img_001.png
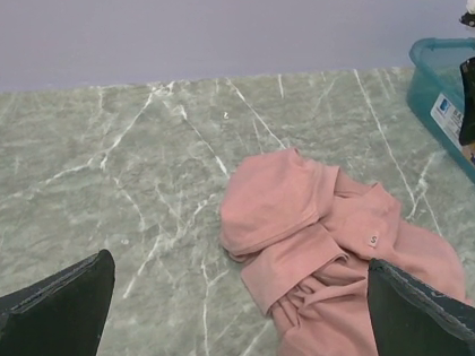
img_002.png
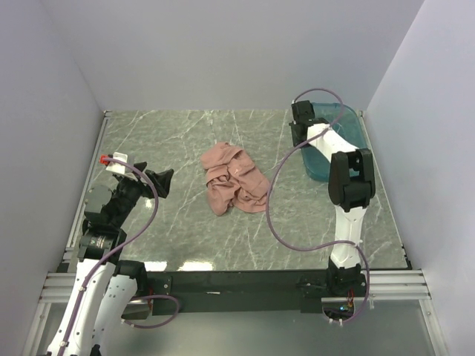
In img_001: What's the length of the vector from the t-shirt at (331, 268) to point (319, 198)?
A straight line from the t-shirt at (331, 268) to point (319, 198) would be 72 mm long.
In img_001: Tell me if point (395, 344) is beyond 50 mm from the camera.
Yes.
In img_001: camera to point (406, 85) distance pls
Measured from the camera, point (406, 85) is 784 mm away.
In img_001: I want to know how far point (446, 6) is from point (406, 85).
The distance from point (446, 6) to point (406, 85) is 145 mm.
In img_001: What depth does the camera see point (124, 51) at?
The image puts point (124, 51) at a depth of 627 mm.
